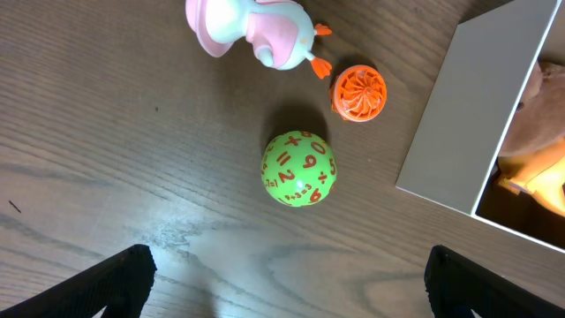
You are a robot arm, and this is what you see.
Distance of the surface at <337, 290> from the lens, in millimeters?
314
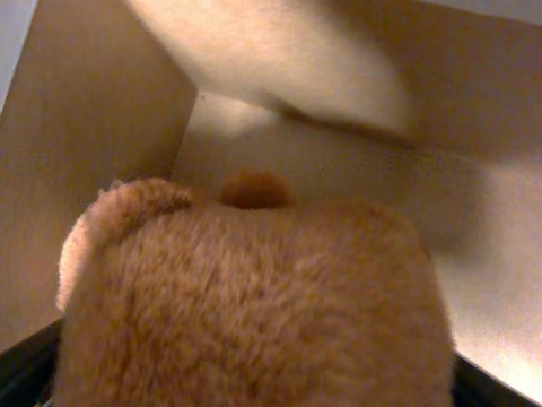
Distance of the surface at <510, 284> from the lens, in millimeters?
135
